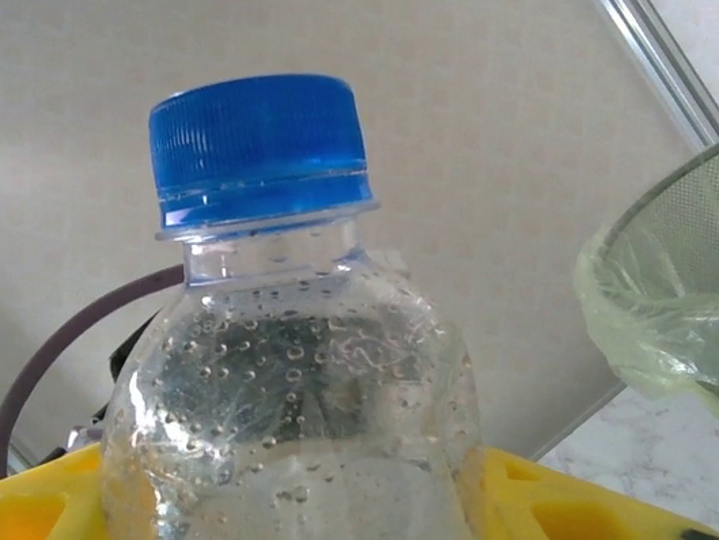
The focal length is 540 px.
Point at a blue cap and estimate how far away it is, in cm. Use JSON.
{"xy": [249, 148], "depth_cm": 7.9}
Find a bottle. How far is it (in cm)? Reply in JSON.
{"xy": [230, 460], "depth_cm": 6.3}
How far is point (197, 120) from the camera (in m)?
0.081
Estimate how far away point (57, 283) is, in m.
0.675
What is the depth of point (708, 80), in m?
0.716
